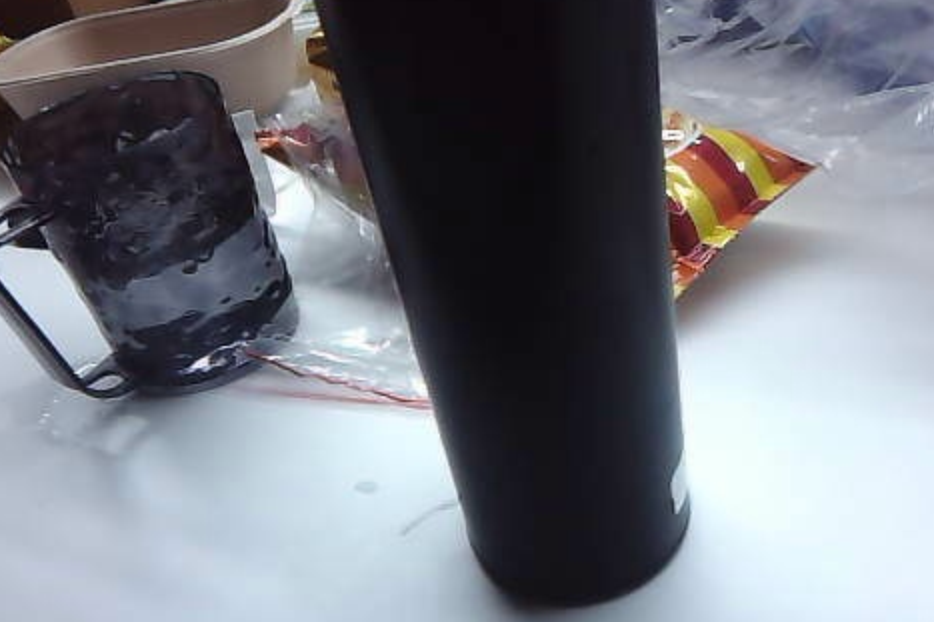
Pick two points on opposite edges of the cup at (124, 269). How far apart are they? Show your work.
True span ~ 11.2 cm
Endpoints: (64, 103), (169, 393)
Span in the image = sqrt((169 - 64)**2 + (393 - 103)**2) = 308 px
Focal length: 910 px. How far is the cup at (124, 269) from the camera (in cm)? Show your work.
Distance from the camera = focal length * true span / span in the image = 910 * 11.2 / 308 = 33.1 cm
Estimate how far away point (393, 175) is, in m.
0.175
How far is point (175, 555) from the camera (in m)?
0.281
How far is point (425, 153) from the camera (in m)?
0.166
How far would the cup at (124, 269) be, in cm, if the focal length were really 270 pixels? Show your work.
Distance from the camera = focal length * true span / span in the image = 270 * 11.2 / 308 = 9.8 cm
